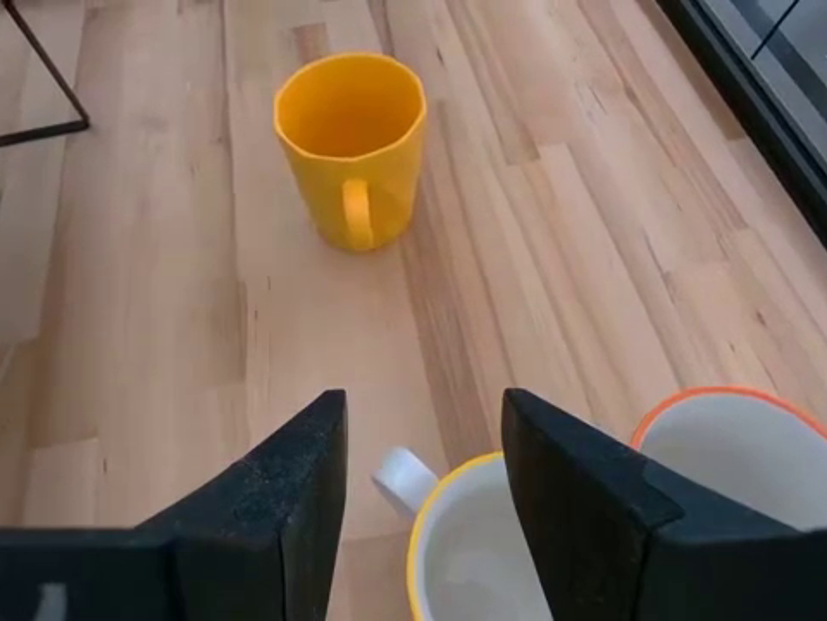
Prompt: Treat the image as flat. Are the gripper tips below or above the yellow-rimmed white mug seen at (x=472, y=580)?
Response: In the image, the gripper tips are above the yellow-rimmed white mug seen at (x=472, y=580).

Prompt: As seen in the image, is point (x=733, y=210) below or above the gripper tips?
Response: In the image, point (x=733, y=210) is above the gripper tips.

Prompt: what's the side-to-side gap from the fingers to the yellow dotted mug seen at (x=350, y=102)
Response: Around 33 millimeters left.

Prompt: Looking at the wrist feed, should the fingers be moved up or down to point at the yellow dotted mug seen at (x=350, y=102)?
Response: Up in the wrist-cam view.

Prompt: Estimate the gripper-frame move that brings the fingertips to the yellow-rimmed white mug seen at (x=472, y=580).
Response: That's 30 millimeters right, 148 millimeters down and 99 millimeters forward.

